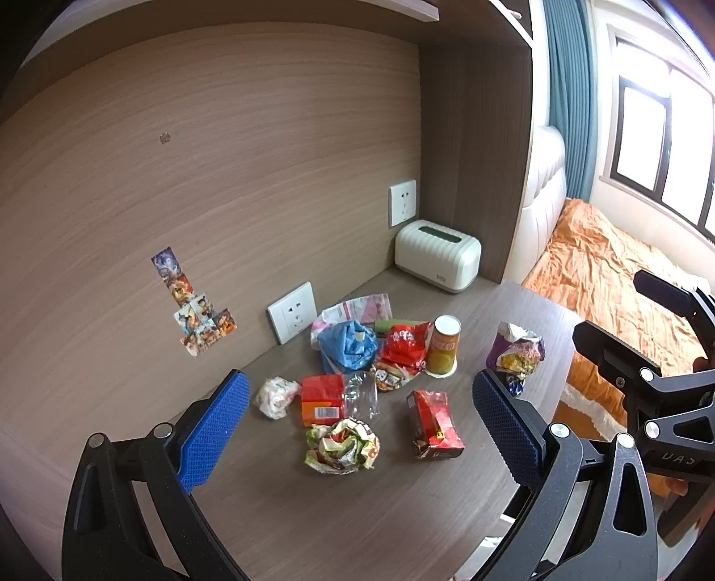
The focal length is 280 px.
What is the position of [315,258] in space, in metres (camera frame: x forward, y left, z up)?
(0.448, 0.070, 0.068)

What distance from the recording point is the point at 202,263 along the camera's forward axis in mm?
305

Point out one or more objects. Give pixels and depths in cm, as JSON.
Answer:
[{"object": "desk", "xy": [358, 528], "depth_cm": 23.7}]

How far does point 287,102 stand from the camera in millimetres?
280

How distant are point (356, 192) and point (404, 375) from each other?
0.306 m

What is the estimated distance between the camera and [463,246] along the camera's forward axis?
1.637ft

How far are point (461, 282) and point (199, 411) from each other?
0.513m

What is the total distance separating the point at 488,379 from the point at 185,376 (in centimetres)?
40.9

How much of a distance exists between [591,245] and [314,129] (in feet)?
5.353

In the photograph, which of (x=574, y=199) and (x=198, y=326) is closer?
(x=198, y=326)

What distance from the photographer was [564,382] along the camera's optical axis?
1.149 ft

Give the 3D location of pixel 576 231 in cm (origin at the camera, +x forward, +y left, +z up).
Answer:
(121.0, -128.9, 40.1)

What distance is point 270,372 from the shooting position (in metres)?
0.422

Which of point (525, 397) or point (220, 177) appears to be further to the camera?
point (525, 397)

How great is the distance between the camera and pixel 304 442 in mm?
329

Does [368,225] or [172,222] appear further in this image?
[368,225]

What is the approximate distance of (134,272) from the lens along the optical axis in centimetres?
23.9

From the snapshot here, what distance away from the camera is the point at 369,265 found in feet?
1.850
